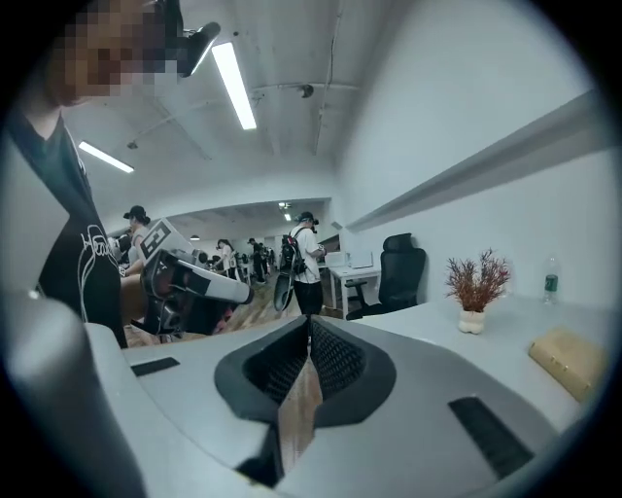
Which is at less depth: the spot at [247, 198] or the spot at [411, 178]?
The spot at [411, 178]
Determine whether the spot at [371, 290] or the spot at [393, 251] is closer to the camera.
The spot at [393, 251]
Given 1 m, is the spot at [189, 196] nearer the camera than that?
No
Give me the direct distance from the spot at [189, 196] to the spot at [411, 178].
3.90 m
